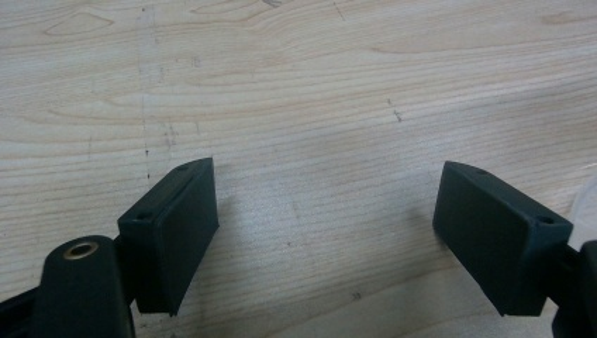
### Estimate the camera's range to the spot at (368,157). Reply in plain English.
Maybe 11.7 cm.

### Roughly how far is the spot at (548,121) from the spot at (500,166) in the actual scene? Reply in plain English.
I get 3.4 cm.

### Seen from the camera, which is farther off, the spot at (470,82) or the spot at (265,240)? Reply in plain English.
The spot at (470,82) is farther.

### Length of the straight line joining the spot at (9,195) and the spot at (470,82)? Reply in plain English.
Around 18.8 cm.

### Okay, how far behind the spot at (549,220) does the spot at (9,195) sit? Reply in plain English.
My estimate is 4.7 cm.

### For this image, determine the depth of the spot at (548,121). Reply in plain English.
Roughly 12.5 cm from the viewpoint.

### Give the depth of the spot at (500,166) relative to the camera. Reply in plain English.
The depth is 11.6 cm.

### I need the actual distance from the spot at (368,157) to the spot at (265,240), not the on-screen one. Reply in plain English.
Roughly 4.9 cm.

